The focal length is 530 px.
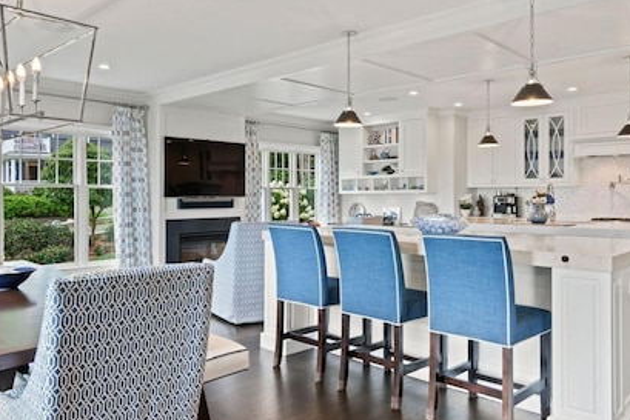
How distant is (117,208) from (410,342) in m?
4.19

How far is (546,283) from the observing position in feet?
10.4

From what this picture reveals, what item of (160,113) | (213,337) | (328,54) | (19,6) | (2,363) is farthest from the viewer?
(160,113)

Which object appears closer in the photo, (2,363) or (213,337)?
(2,363)

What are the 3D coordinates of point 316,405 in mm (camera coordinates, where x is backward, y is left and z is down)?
(-3163, -3, 1163)

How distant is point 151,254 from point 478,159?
4927 millimetres

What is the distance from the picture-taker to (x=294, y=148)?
8720mm

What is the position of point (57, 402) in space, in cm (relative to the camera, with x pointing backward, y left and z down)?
(-154, 77, 58)

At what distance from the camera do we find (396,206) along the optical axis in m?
8.65

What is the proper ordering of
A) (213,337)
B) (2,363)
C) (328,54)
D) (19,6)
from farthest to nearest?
(328,54)
(213,337)
(19,6)
(2,363)

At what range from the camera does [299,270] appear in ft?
12.1

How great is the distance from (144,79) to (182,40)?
164 centimetres

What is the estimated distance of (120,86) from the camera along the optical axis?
247 inches

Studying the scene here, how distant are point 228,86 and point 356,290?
10.6 ft

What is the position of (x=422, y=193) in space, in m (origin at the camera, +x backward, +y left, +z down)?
(-8.03, -1.60, -0.26)

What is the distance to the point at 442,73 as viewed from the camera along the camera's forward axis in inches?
213

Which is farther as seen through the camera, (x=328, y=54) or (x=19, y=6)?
(x=328, y=54)

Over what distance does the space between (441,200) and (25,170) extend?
18.5 ft

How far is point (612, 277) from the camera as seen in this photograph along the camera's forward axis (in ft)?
8.54

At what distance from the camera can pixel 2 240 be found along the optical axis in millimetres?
5577

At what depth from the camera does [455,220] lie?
3407 millimetres

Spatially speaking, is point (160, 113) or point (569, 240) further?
point (160, 113)

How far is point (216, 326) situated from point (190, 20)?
2758mm
